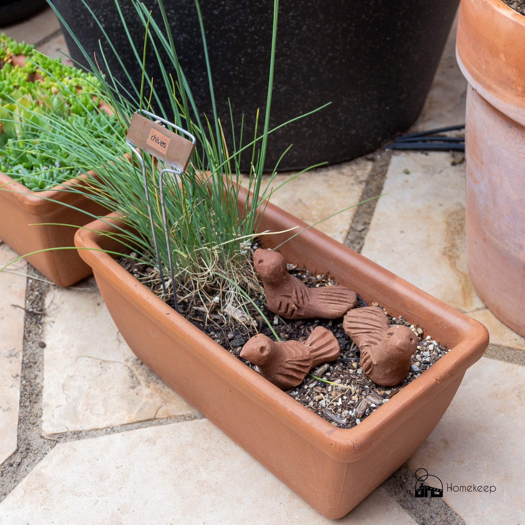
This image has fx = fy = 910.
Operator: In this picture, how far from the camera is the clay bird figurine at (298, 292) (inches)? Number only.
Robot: 32.2
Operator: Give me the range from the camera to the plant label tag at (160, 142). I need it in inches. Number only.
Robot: 28.7
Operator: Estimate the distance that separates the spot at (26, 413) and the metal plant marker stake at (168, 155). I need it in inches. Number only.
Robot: 12.9
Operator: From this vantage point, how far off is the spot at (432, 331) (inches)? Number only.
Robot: 31.2
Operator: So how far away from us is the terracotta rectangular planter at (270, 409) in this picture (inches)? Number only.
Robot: 28.5
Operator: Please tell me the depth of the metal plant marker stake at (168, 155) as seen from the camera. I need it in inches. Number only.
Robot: 28.5
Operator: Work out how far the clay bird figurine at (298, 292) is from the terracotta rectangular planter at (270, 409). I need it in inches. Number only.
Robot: 5.3
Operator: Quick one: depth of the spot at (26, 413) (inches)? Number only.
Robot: 35.2
